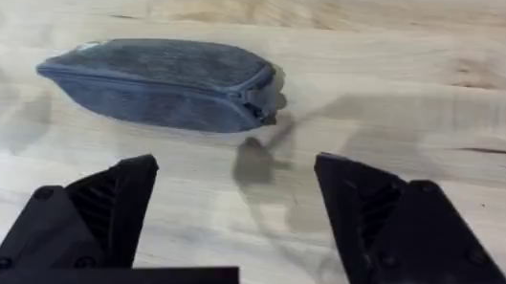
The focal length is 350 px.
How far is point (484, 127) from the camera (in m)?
0.331
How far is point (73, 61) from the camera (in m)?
0.320
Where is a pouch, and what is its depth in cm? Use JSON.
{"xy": [166, 82], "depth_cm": 31.2}
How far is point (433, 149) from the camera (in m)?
0.341
